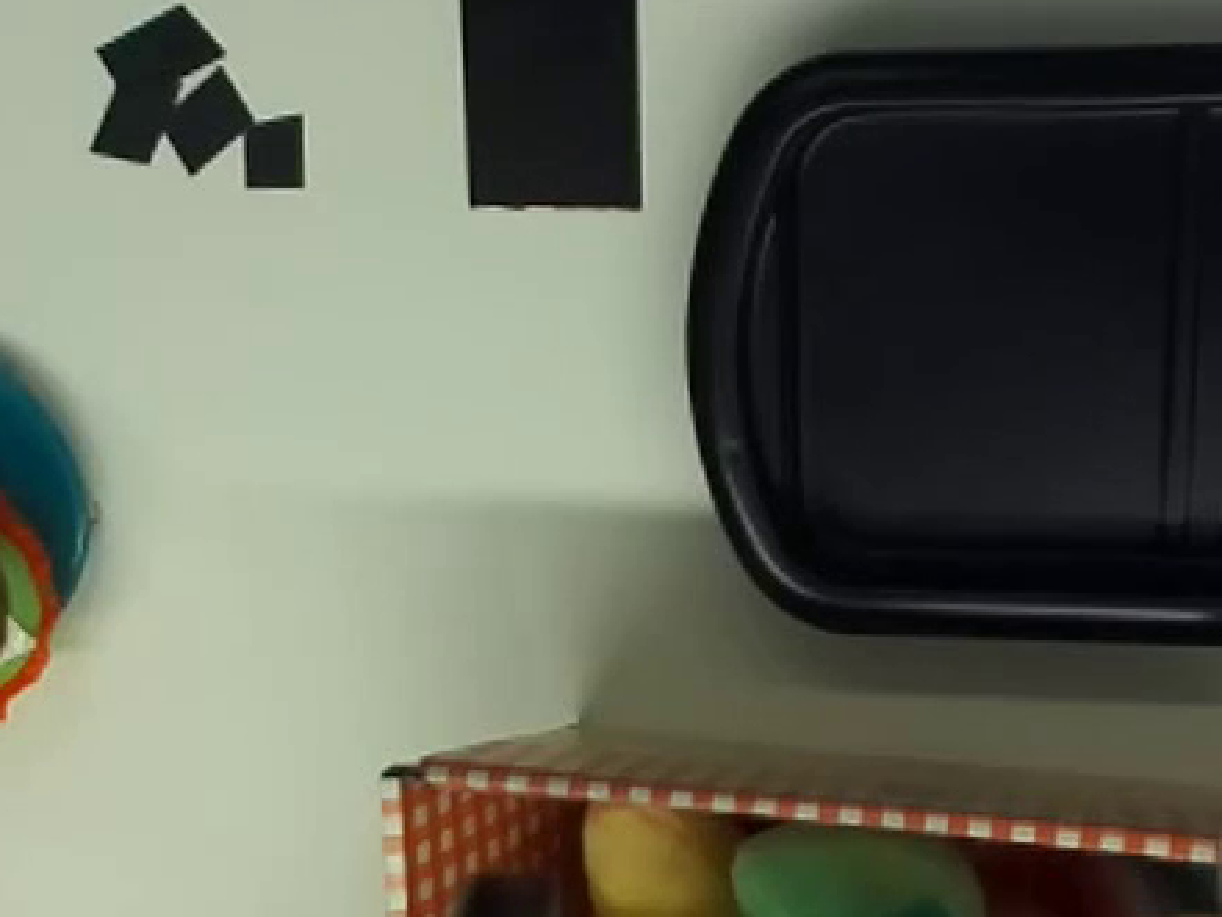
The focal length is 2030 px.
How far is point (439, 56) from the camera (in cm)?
56.6
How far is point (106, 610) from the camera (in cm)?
64.5
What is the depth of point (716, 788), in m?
0.53
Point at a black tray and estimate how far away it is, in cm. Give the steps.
Pixel: (1215, 336)
Edge pixels: (1212, 48), (1212, 641)
Apparent size = 641 − 48 = 593 px
Real size ≈ 15.3 cm
Depth = focal length × real size ÷ apparent size = 2030 × 15.3 ÷ 593 = 52.4 cm
